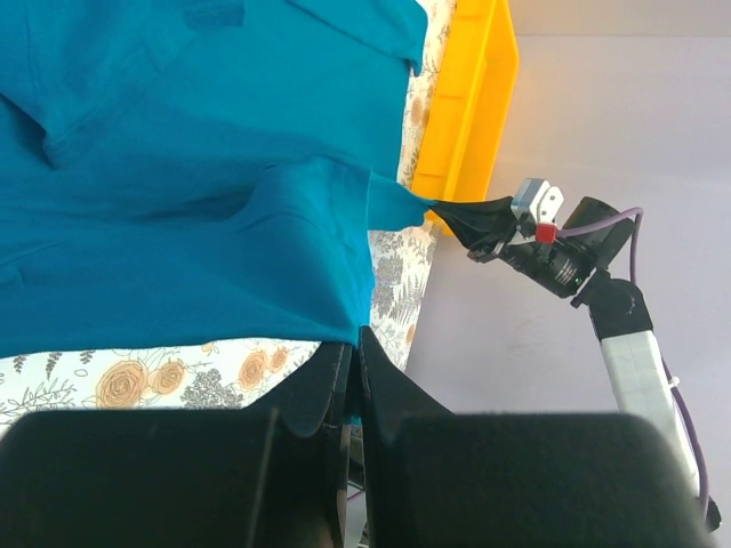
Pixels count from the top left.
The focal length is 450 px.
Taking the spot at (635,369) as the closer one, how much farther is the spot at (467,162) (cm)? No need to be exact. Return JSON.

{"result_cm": 38}

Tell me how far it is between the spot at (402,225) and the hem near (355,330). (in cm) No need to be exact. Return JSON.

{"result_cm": 45}

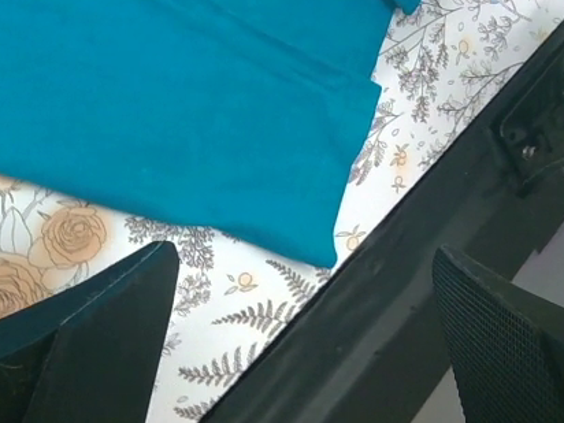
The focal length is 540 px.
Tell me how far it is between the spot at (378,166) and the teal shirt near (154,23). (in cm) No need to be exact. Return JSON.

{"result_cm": 16}

